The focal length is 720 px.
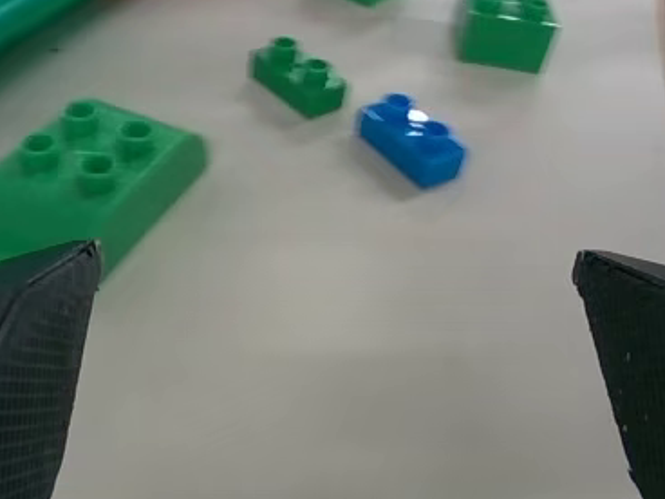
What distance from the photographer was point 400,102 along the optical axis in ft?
0.691

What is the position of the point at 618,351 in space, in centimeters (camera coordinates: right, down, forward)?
(3.7, 1.3, 9.4)

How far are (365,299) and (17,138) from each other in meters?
0.108

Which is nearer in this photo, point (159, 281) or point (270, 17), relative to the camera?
point (159, 281)

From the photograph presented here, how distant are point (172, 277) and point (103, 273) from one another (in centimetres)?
1.5

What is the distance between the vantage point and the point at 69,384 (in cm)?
8.6

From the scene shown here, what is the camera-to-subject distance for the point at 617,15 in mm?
304

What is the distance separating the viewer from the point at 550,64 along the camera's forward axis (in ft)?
0.868

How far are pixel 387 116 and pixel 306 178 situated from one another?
0.104ft

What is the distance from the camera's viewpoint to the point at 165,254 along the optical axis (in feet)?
0.544

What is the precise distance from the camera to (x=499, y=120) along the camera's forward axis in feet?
0.752

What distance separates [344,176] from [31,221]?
0.278 ft

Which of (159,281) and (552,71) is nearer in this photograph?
(159,281)

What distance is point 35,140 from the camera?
15.7 cm

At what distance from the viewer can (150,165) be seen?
0.162 m

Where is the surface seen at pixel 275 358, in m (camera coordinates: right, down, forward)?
(-0.012, 0.022, 0.146)

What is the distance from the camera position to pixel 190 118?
0.690 ft

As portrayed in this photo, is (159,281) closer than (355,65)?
Yes

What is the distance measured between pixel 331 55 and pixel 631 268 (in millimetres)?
177

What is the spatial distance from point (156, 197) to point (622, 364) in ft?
0.370

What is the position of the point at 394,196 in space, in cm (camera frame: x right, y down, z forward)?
(1.6, -1.4, 19.3)
